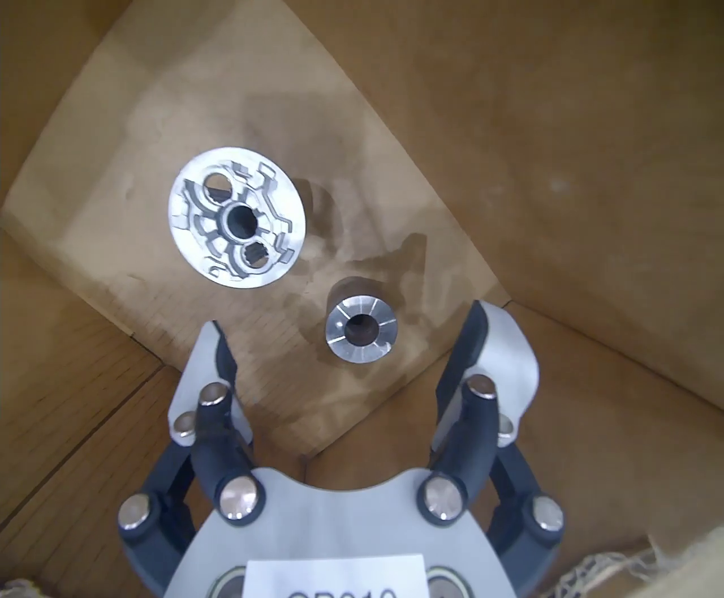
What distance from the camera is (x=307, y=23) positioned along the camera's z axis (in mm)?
139

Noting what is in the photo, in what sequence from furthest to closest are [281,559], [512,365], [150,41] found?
1. [150,41]
2. [512,365]
3. [281,559]

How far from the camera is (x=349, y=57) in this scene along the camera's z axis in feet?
0.43

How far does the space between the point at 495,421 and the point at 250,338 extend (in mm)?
181

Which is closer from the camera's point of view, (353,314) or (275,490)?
(275,490)

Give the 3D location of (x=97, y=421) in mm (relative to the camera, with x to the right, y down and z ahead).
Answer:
(-154, 73, 163)

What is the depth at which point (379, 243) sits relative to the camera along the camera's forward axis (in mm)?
191

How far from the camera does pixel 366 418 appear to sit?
23.6 cm

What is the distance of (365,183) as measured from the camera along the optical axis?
6.99 inches

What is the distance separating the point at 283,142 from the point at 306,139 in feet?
0.05

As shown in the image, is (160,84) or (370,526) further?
(160,84)

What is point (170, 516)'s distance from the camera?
0.07 metres

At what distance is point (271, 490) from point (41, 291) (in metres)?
0.23

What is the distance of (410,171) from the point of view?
0.576ft

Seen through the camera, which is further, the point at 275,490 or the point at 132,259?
the point at 132,259

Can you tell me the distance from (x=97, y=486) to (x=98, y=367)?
7.7cm

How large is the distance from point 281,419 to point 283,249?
0.542 ft

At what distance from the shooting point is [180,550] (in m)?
0.07

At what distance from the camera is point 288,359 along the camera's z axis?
8.61 inches

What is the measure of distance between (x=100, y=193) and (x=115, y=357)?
113 millimetres

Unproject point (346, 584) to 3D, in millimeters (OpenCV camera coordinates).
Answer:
(-1, 55, 52)

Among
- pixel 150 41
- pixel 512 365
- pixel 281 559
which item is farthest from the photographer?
pixel 150 41

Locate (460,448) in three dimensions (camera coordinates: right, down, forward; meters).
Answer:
(0.027, 0.036, 0.067)
